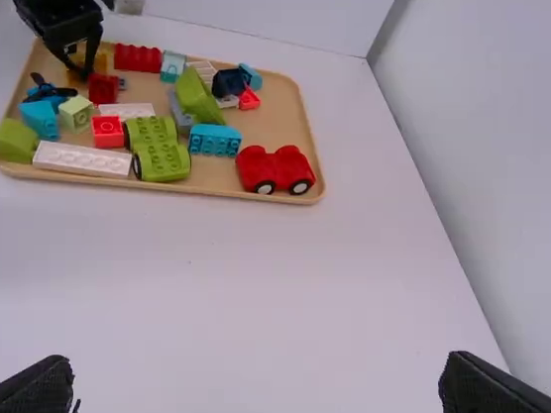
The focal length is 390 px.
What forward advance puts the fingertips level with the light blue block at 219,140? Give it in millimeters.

Depth-wise, along the approach, the light blue block at 219,140 lies in front of the fingers by 401 mm.

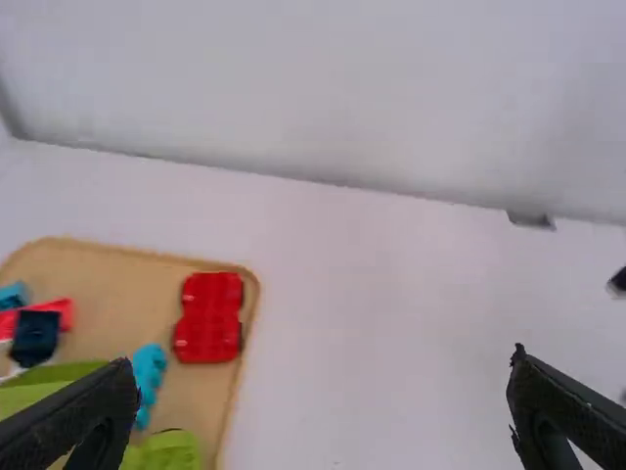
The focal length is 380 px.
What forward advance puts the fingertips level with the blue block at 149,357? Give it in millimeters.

Depth-wise, along the approach, the blue block at 149,357 lies in front of the fingers by 169 mm.

